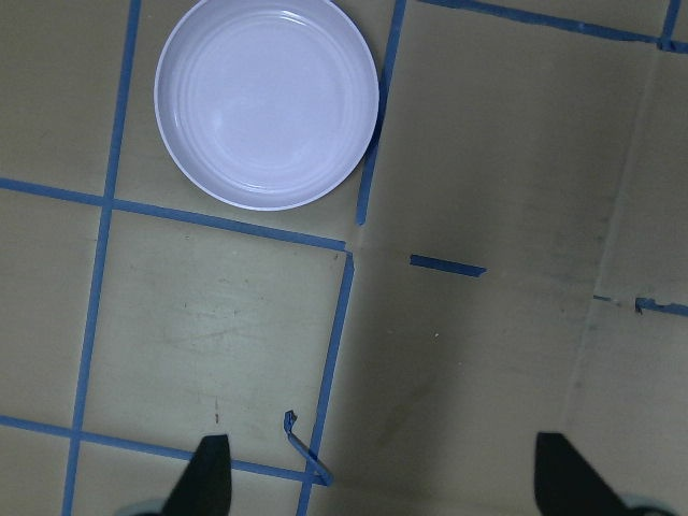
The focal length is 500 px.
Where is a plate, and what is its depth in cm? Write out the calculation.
Location: (266, 83)
Edges: (155, 105), (377, 105)
Size in the image = 377 - 155 = 222 px
Real size: about 20.0 cm
Distance from the camera = focal length * real size / size in the image = 500 * 20.0 / 222 = 45.0 cm
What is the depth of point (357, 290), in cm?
48.9
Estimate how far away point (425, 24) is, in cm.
45.9
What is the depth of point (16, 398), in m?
0.506
